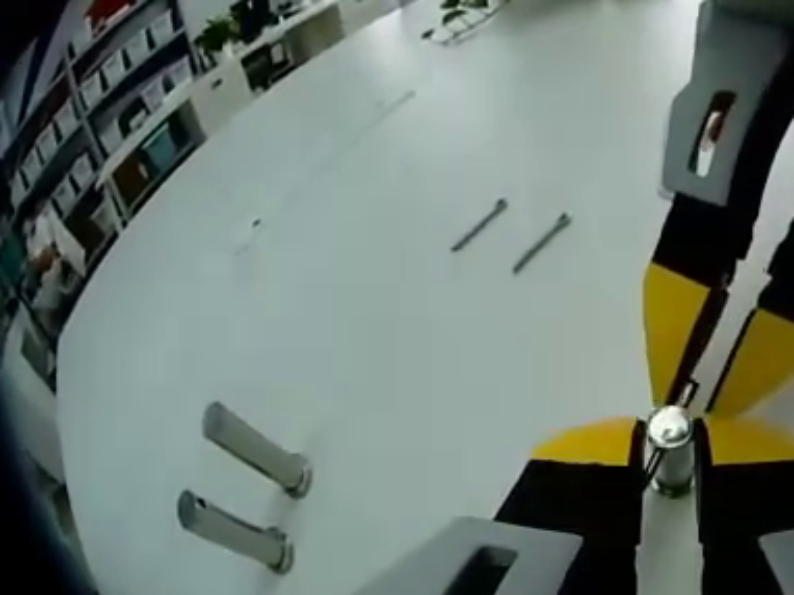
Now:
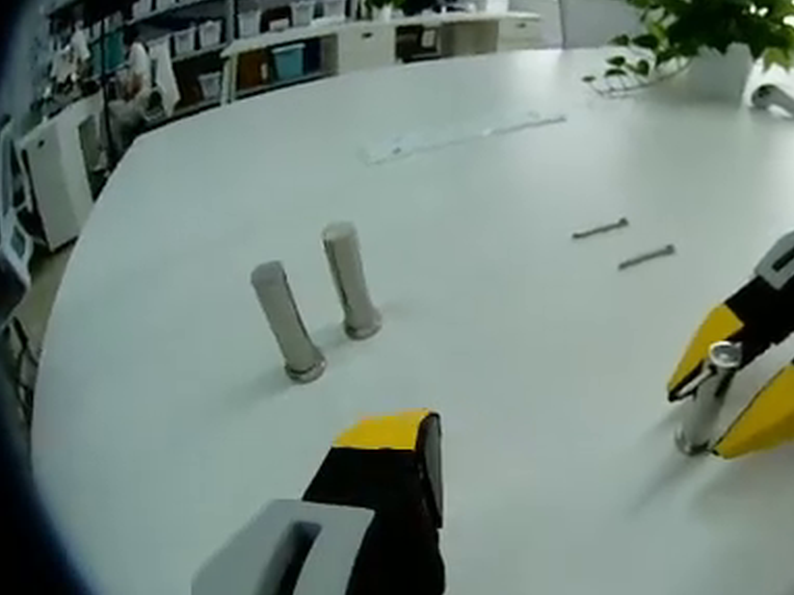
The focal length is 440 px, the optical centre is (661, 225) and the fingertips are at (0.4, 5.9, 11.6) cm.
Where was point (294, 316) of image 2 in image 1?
[230, 522]
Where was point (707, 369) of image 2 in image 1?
[656, 450]
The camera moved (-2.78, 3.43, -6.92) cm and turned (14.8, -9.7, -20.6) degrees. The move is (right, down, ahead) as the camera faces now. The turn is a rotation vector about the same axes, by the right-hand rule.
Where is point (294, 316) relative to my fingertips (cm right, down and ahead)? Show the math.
In image 1: (230, 522)
Lens distortion: too large to triangulate
Estimated depth ≈ 15.8 cm
Right of the camera ≈ -18.3 cm
Down from the camera ≈ 4.5 cm
Offset = (right, down, depth) - fingertips = (-18.3, 4.5, 15.8) - (0.4, 5.9, 11.6) = (-18.7, -1.4, 4.2) cm
Would the fingertips close on that exact spot? no
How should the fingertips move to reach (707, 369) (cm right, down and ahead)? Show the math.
In image 1: (656, 450)
Lens distortion: noticeable, but triangulation still works here
Without the rotation = (656, 450) rotated by (-14.8, 9.7, 20.6) degrees = (619, 609)
Shift in y = 609 - 369 = 240 px
Pixels from centre = 609 - 225 = 384 px
Depth = (focal length · move down - pixels from centre · move ahead) / shift = (440 · 3.43 - 384 · (-6.92)) / 240 = (1509.2 - (-2657.28)) / 240 = 4166.48 / 240 = 17.4 cm
Right of the camera ≈ 1.9 cm
Down from the camera ≈ 5.9 cm
Offset = (right, down, depth) - fingertips = (1.9, 5.9, 17.4) - (0.4, 5.9, 11.6) = (1.5, 0.0, 5.8) cm
Would the fingertips close on that exact spot? no
